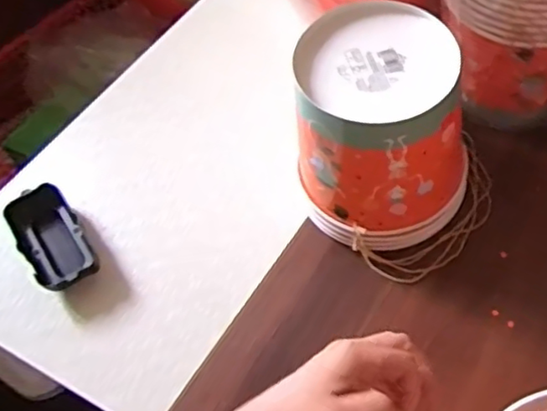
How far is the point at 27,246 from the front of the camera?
62.9 cm

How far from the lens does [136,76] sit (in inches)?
29.83

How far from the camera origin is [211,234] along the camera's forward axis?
2.050 feet

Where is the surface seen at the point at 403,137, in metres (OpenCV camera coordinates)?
(0.100, -0.052, 0.462)

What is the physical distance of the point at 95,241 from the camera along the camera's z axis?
63.0cm

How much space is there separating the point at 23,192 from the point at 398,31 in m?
0.392

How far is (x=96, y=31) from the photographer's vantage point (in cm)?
117.3

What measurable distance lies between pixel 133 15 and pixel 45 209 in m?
0.648

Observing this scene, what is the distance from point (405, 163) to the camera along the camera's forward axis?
18.82 inches

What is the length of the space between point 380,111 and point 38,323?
1.161 ft

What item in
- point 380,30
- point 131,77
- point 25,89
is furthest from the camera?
point 25,89

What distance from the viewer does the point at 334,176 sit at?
0.511 meters

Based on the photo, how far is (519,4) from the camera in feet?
1.547

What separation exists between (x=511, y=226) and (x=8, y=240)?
47.2cm

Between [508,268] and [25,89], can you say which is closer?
[508,268]

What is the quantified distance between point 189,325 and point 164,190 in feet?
0.506

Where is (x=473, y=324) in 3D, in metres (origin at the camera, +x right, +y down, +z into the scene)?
(0.176, 0.105, 0.518)

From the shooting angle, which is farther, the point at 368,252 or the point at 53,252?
the point at 53,252

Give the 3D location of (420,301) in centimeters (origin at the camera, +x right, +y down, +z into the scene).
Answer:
(13.3, 8.6, 54.0)

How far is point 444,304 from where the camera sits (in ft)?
1.752

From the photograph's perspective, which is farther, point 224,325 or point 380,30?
point 224,325

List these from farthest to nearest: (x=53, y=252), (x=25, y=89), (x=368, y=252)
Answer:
(x=25, y=89), (x=53, y=252), (x=368, y=252)

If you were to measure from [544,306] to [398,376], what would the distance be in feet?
0.725
